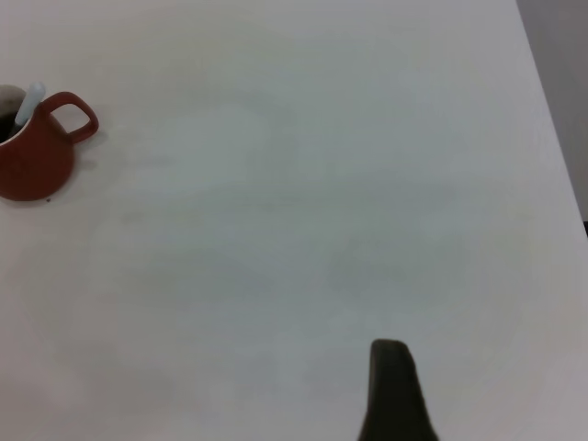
more distant of pixel x=351, y=316 / pixel x=569, y=56: Pixel x=569, y=56
the cup at x=37, y=156 distance from lens: 532 millimetres
the cup at x=37, y=156 ↔ pixel x=133, y=292 distance: 158 millimetres
measured distance pixel x=351, y=316 to pixel x=457, y=111: 266 millimetres
depth to pixel x=50, y=205: 570 millimetres
distance from camera to pixel x=290, y=193: 568 millimetres
farther object (pixel x=420, y=365 | pixel x=457, y=111): Pixel x=457, y=111
lens-to-pixel x=133, y=292 distance: 521 millimetres
